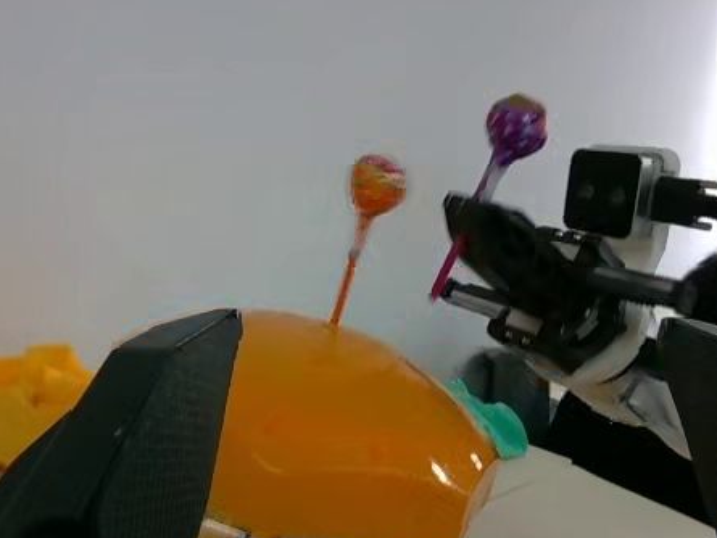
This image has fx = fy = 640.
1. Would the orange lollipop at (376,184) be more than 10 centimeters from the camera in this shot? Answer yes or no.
yes
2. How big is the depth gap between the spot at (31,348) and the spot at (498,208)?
about 31.8 centimeters
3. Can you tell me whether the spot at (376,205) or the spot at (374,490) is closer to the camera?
the spot at (374,490)
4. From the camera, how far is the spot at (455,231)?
about 25.6 centimeters
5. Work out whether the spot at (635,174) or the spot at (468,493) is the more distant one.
the spot at (635,174)
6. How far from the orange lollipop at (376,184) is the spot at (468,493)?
about 12.0 centimeters
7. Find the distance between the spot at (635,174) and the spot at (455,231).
about 9.2 centimeters
